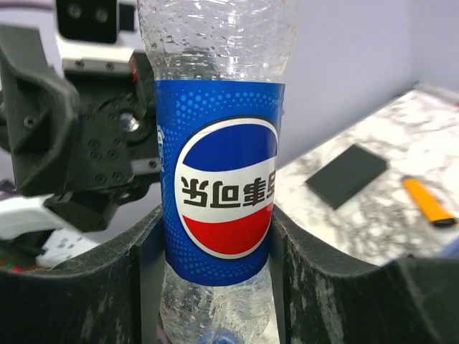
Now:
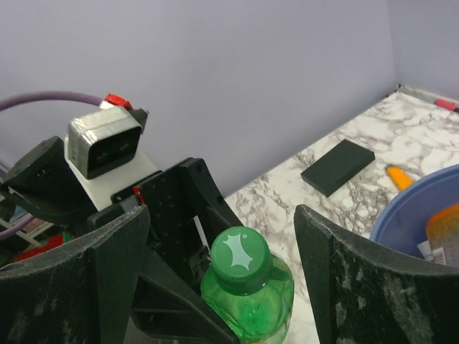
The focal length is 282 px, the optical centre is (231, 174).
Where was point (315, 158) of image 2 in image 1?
[321, 163]
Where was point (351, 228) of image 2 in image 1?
[361, 249]
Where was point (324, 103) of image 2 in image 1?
[332, 102]
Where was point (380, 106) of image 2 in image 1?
[394, 106]
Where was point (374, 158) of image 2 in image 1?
[387, 168]
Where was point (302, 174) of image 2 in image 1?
[306, 182]
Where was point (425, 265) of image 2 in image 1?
on the gripper
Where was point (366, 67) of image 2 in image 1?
[380, 61]
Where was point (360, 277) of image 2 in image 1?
on the gripper
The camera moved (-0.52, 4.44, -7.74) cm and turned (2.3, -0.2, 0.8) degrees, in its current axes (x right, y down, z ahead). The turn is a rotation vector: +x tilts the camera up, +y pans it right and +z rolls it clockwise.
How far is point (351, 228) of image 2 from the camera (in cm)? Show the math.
Match in image 1: (361, 249)
Lens distortion: small
Without the rotation = (361, 249) rotated by (-2.3, 0.2, -0.8) degrees = (365, 260)
Parallax in y = 260 - 228 = 32 px
Pixels from centre = 260 - 174 = 86 px
Depth = (focal length · move down - pixels from centre · move ahead) / parallax = (282 · 4.44 - 86 · (-7.74)) / 32 = (1252.08 - (-665.64)) / 32 = 1917.72 / 32 = 59.9 cm
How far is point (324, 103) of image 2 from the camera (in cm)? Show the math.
Match in image 1: (332, 102)
Lens distortion: small
Without the rotation = (332, 102) rotated by (-2.3, 0.2, -0.8) degrees = (331, 112)
Parallax in y = 112 - 103 = 9 px, too small to triangulate
Estimated depth ≈ 84.2 cm
